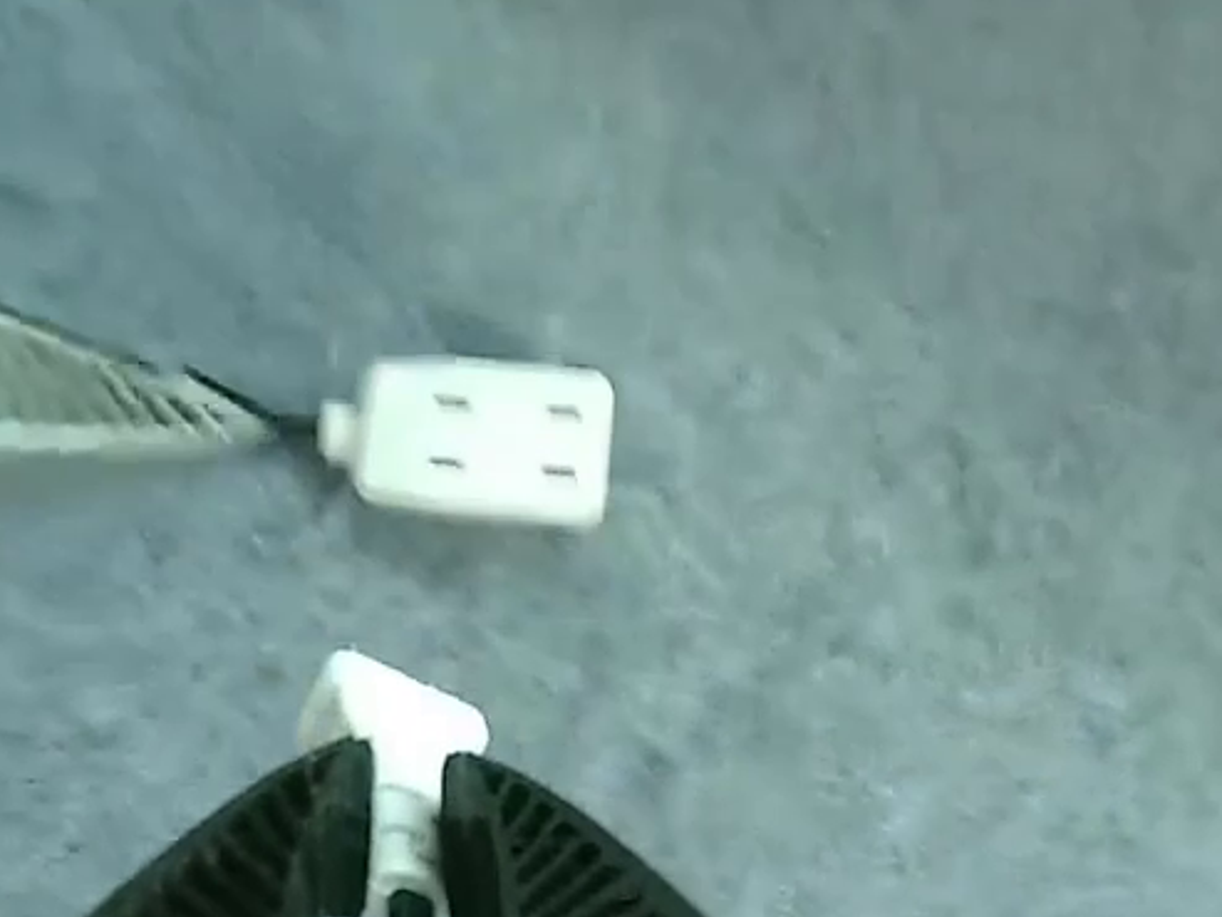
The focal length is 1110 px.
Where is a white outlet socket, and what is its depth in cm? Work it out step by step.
Position in the image: (469, 439)
Edges: (324, 428), (610, 450)
Span in the image = sqrt((610 - 324)**2 + (450 - 428)**2) = 287 px
Physical span ~ 5.7 cm
Depth = focal length * physical span / span in the image = 1110 * 5.7 / 287 = 22.0 cm
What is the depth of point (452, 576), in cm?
22.8
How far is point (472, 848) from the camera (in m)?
0.115
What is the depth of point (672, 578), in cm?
23.5
